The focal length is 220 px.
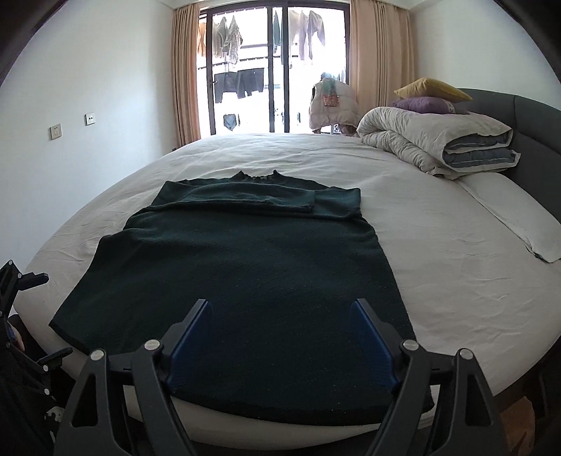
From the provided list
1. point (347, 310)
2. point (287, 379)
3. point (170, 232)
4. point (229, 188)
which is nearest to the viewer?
point (287, 379)

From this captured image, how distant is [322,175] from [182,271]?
53.6cm

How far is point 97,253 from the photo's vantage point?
0.311 m

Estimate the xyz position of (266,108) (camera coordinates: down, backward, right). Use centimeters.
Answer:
(-174.5, -244.2, -19.6)

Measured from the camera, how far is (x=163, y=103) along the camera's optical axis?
181.4 cm

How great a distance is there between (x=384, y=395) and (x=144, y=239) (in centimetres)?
41.3

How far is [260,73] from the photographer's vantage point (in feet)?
7.098

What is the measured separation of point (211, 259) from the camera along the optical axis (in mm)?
312

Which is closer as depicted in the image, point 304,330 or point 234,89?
point 304,330

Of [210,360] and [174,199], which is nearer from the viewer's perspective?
[210,360]

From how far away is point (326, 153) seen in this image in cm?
95.0

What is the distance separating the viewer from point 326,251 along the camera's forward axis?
326 mm

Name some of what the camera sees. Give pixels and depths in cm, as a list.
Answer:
- bed (438, 239): 37.5 cm
- dark green sweater (245, 267): 29.8 cm

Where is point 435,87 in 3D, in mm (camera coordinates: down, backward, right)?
(-1001, -859, 1002)

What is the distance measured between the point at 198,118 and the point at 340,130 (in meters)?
1.698

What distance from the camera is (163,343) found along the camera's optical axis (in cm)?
7.3

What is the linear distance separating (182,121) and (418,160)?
8.192 feet

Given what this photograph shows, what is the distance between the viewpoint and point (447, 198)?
0.595 metres
